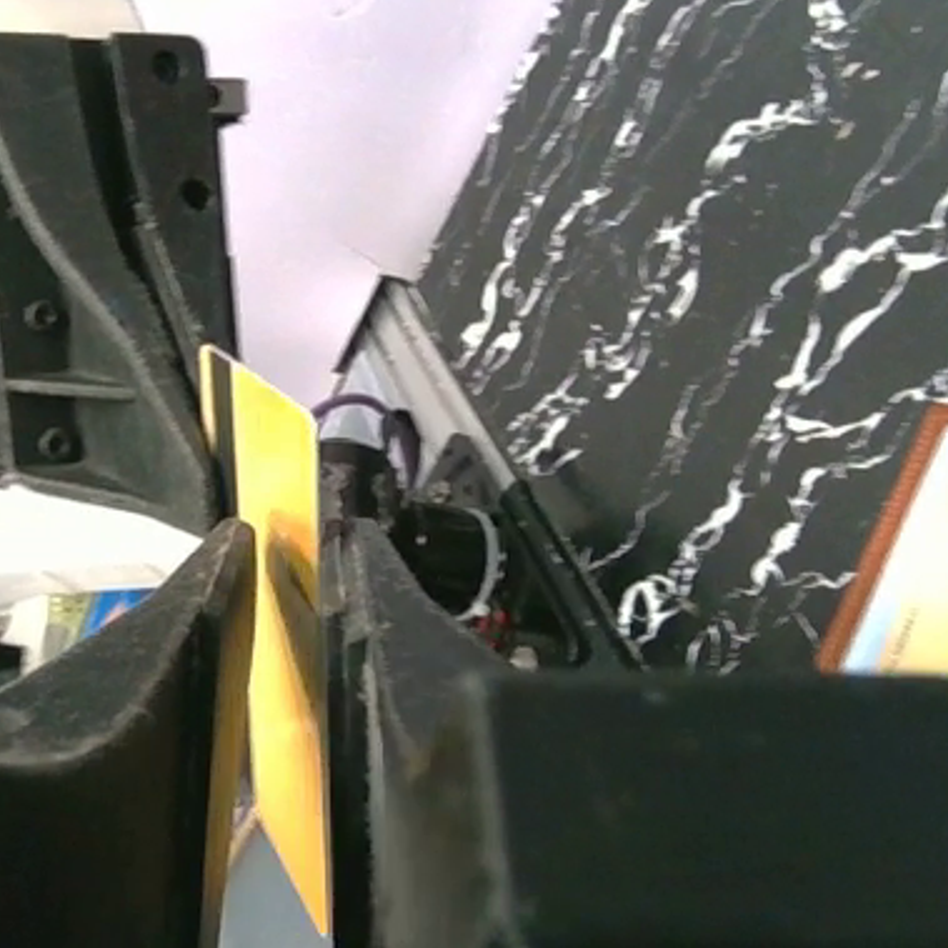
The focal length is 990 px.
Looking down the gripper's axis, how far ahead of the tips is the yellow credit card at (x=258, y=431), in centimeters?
1.2 cm.

